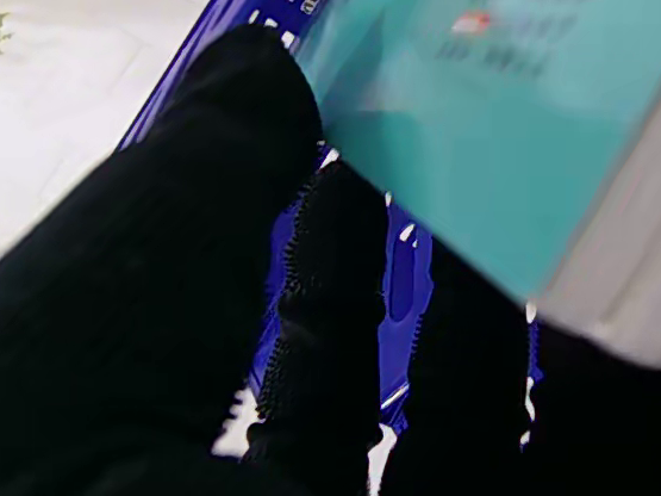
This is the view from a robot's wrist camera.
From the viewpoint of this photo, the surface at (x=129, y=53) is 60.6 centimeters away.
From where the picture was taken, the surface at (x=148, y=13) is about 60.5 centimeters away.
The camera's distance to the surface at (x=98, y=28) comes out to 61.8 centimeters.
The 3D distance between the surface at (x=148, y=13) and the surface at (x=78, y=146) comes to 13.0 centimeters.
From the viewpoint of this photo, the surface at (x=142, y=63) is 60.1 centimeters away.
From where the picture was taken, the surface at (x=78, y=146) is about 61.0 centimeters away.
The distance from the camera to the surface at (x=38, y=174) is 61.9 centimeters.
